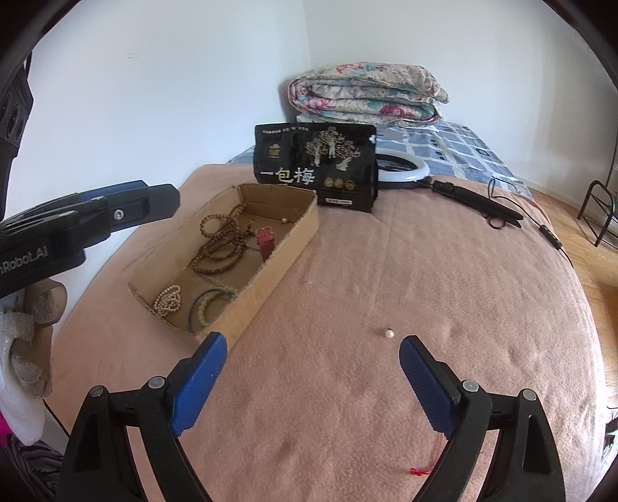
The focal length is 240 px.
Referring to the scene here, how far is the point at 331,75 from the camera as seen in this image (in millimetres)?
798

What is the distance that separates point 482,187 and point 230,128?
2.674ft

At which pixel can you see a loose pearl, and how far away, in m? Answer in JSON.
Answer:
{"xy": [389, 333], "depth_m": 0.235}

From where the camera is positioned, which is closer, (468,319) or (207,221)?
(468,319)

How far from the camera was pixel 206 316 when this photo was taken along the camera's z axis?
26.9cm

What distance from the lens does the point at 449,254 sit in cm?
31.2

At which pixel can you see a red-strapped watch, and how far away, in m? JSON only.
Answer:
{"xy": [265, 241], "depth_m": 0.277}

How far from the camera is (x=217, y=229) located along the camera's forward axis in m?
0.384

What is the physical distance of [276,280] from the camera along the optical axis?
29.2 centimetres

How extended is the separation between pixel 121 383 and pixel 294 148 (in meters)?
0.465

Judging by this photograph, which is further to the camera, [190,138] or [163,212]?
[190,138]

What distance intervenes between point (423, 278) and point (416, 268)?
0.064 feet

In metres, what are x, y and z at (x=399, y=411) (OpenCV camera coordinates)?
(0.082, 0.133, 0.181)

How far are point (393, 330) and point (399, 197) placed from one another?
0.292m

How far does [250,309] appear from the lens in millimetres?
250

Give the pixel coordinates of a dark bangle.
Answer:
[209, 305]

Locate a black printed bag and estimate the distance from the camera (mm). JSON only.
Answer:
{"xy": [315, 166], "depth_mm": 394}

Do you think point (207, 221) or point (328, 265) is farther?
point (207, 221)

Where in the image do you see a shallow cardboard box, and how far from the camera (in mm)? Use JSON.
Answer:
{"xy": [270, 278], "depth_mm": 273}

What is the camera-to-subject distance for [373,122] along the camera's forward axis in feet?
3.086

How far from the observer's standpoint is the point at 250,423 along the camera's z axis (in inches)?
7.33

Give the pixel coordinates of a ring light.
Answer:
(402,170)

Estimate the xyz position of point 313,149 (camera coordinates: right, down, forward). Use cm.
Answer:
(0.5, -20.7, 37.9)
